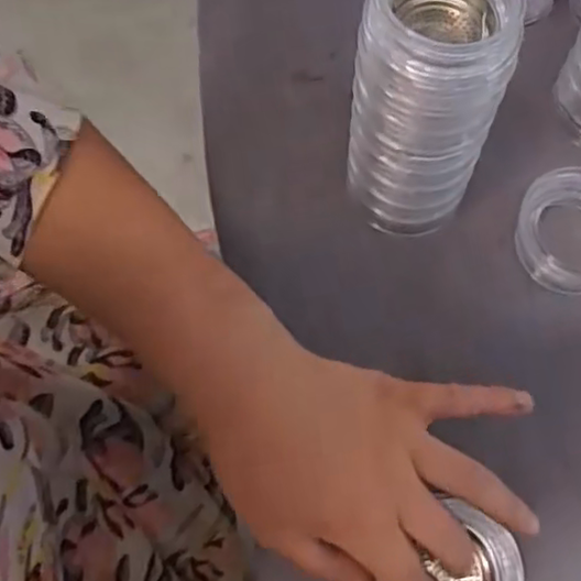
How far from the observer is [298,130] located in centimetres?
43.3

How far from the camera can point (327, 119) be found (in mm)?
436

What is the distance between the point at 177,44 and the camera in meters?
1.477

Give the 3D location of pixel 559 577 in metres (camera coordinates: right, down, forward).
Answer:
(0.128, 0.132, 0.343)

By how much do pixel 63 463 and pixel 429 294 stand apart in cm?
23.6

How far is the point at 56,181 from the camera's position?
30.5cm

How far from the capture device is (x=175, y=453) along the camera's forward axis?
513 mm

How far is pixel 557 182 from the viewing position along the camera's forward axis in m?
0.381

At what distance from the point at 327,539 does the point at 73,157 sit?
0.187 m

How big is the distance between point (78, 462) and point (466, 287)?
25.5cm

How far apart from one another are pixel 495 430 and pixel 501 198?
0.131 metres

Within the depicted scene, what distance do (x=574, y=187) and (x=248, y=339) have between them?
8.29 inches

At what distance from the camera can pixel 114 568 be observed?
18.52 inches

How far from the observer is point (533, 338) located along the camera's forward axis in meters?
0.378

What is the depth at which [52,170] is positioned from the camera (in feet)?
1.003

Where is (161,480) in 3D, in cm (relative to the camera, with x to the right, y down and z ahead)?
(-8.1, 12.0, 51.6)

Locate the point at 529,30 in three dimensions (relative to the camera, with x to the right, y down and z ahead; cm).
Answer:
(16.8, -18.2, 45.5)

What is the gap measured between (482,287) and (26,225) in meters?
0.230
